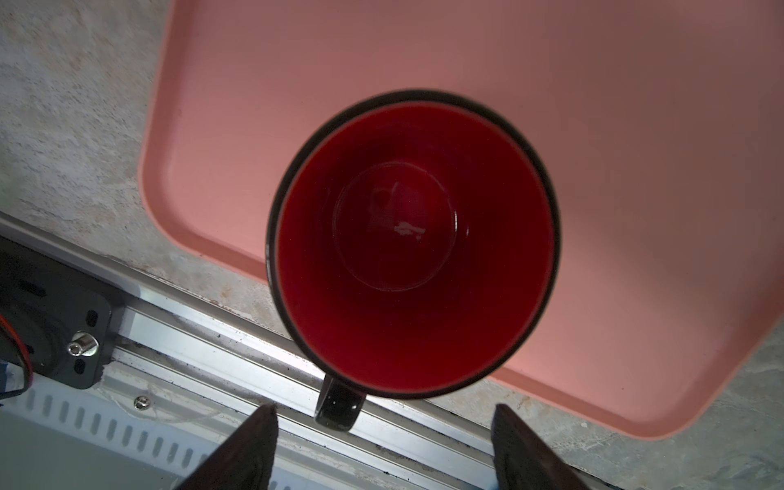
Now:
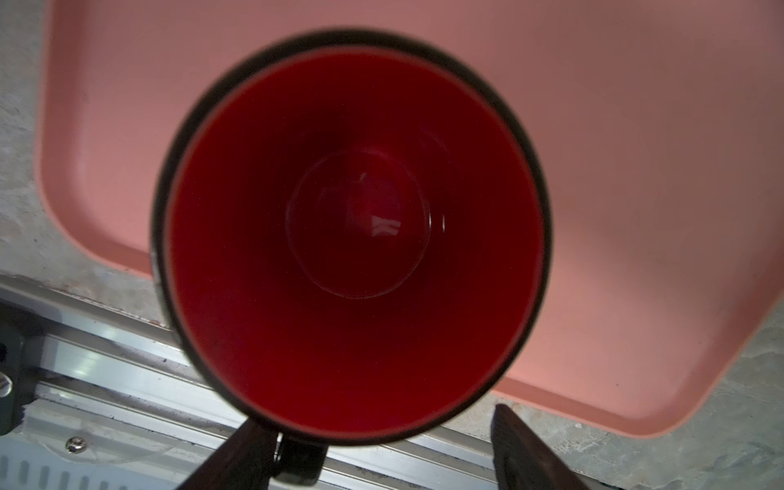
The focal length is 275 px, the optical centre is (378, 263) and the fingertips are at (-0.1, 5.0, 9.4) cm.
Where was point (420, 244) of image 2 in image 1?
[445, 247]
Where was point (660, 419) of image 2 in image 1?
[664, 424]
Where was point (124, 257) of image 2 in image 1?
[197, 244]
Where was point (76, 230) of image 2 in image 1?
[162, 220]
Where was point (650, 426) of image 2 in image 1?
[654, 430]
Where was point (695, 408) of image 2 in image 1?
[696, 416]
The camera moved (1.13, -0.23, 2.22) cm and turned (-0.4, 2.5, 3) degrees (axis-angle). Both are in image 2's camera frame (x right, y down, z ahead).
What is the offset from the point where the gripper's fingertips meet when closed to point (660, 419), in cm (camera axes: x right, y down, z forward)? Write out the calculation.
Same point in image 1: (664, 424)
Lens distortion: small, but non-square pixels can throw off triangulation
Estimated depth ≈ 18.8 cm
Right of the camera ≈ 19.4 cm
Down from the camera ≈ 9.9 cm
From the fingertips = (right, down, depth) − fingertips = (19.4, 9.9, 18.8) − (-0.1, 5.0, 9.4) = (19.5, 4.9, 9.4) cm
Between the fingers? no
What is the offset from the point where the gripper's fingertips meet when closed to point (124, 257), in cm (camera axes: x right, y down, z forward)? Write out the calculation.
Same point in image 1: (197, 244)
Lens distortion: small
With the camera's turn undone = (197, 244) rotated by (0.4, -2.5, -3) degrees = (178, 252)
Parallax in x = 178 − 124 = 54 px
Pixels from centre = 178 − 378 = -200 px
Depth = (focal length × move right − pixels from centre × move ahead) / parallax = (275 × 1.13 − (-200) × 2.22) / 54 = (310.75 − (-444)) / 54 = 754.75 / 54 = 14.0 cm
Right of the camera = (x − centre x) × depth / focal length = (124 − 378) × 14.0 / 275 = -12.9 cm
Down from the camera = (y − centre y) × depth / focal length = (257 − 263) × 14.0 / 275 = -0.3 cm
From the fingertips = (right, down, depth) − fingertips = (-12.9, -0.3, 14.0) − (-0.1, 5.0, 9.4) = (-12.8, -5.3, 4.6) cm
Between the fingers? no
